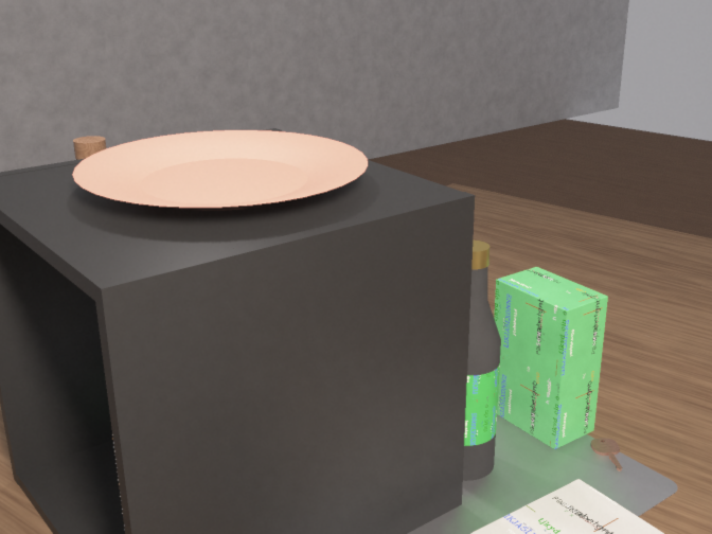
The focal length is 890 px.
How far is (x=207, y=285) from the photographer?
1.911 ft

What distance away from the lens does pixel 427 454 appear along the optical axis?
0.77 m

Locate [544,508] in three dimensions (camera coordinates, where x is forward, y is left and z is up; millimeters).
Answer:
(796, -170, -218)

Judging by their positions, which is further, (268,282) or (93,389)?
(93,389)

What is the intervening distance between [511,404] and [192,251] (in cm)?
46.8

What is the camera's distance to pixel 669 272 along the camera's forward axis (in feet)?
4.41

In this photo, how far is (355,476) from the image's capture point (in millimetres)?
722

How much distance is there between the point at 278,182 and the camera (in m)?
0.73

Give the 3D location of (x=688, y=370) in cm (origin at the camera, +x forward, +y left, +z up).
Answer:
(105.5, -40.0, -12.5)

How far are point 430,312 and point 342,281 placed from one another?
100 millimetres

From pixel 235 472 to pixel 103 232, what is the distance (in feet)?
0.64

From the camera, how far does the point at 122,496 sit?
1.975ft

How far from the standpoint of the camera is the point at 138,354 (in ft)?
1.86

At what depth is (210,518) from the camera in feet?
2.11

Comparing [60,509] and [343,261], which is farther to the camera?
[60,509]

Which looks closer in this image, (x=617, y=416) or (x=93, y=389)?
(x=93, y=389)

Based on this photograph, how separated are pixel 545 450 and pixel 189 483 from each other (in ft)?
1.37
